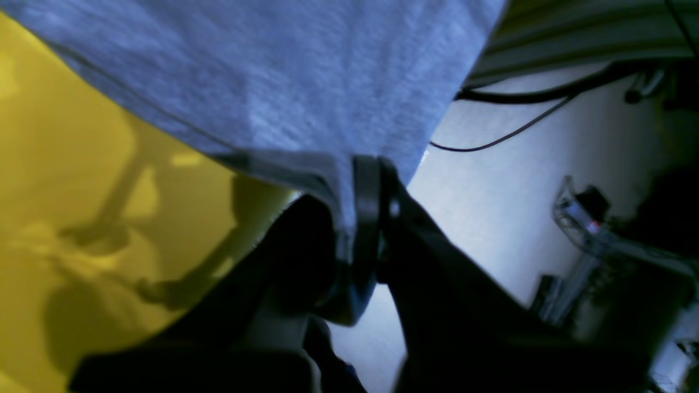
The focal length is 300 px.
Prompt: How far off is the surface at column 16, row 200 from whoever took this picture, in cm?
Response: 15.5

Prompt: How far off is the surface at column 11, row 250 from whoever took this picture, in cm?
Response: 15.9

Prompt: How far off is the surface at column 65, row 27 from whoever took this picture, in cm?
Response: 13.7

Prompt: How far off is the surface at column 89, row 262 from whoever took this picture, in cm?
Response: 17.3

Prompt: How far off is the surface at column 51, row 129 from whoever took this picture, in cm?
Response: 15.3

Prompt: How far off is the surface at column 526, row 64 from whoever took this picture, in cm?
Response: 27.1

